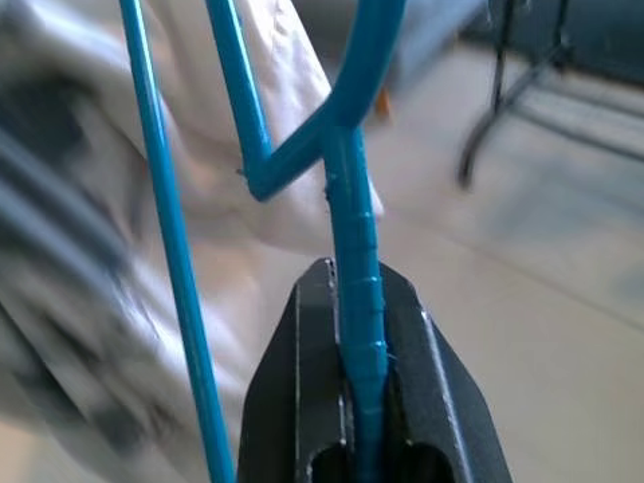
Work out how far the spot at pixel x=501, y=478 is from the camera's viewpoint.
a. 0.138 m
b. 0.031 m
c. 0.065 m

c

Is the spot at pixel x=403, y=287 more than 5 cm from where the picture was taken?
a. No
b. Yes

b

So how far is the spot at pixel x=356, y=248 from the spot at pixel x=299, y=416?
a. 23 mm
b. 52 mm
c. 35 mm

a

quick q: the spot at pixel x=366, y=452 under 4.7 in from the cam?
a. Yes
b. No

a

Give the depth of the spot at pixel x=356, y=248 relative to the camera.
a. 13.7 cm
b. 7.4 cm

b

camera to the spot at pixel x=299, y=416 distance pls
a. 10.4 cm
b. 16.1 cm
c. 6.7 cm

c

